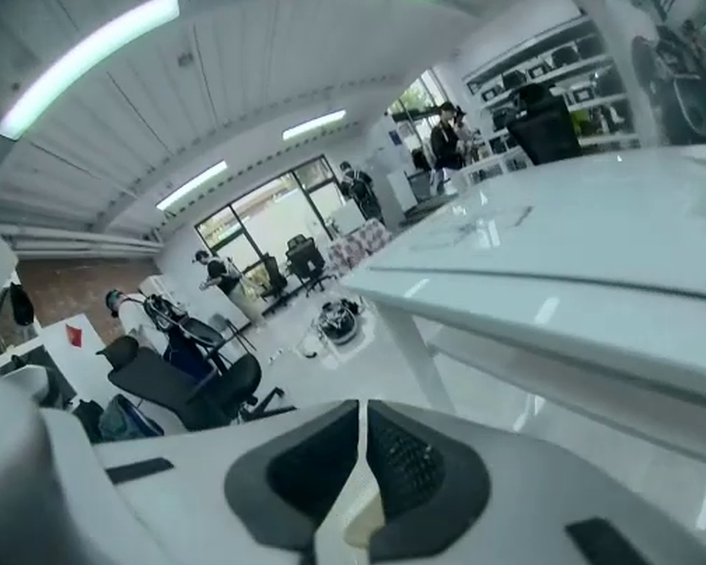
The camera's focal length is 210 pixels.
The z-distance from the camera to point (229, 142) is 264 centimeters.
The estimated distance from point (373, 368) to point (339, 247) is 118 centimeters.
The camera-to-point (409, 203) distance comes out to 538 centimeters.
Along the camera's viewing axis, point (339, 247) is 205 centimeters out.
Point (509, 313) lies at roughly 13 centimeters from the camera.
